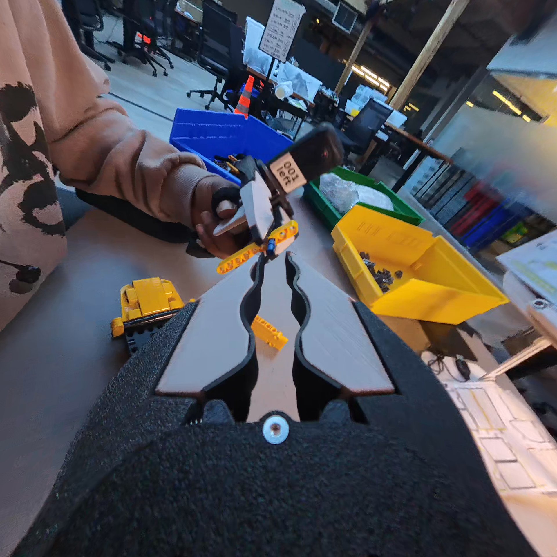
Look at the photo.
Operator: Let me know how far beyond the yellow-and-black model located at column 144, row 304 the surface at column 494, row 126 sits along the viewing direction. Answer in a sentence.
Robot: The difference in camera distance, the surface at column 494, row 126 minus the yellow-and-black model located at column 144, row 304, is 3.897 m.
Operator: If you stretched a string from the yellow-and-black model located at column 144, row 304 straight to the yellow bin located at column 422, row 289, how long would it be? Answer in a sentence.
Robot: The Euclidean distance from the yellow-and-black model located at column 144, row 304 to the yellow bin located at column 422, row 289 measures 0.376 m.
Operator: how far is the surface at column 34, row 401 from the short yellow beam located at column 269, row 331 in real life
Answer in a sentence.
Robot: In the real scene, the short yellow beam located at column 269, row 331 and the surface at column 34, row 401 are separated by 0.198 m, point to point.
Operator: When you look at this photo, can you tell me which of the two, the surface at column 147, row 299 or the yellow bin located at column 422, row 289, is positioned farther away from the camera that took it? Answer in a sentence.
Robot: Between the surface at column 147, row 299 and the yellow bin located at column 422, row 289, the one lying at greater depth is the yellow bin located at column 422, row 289.
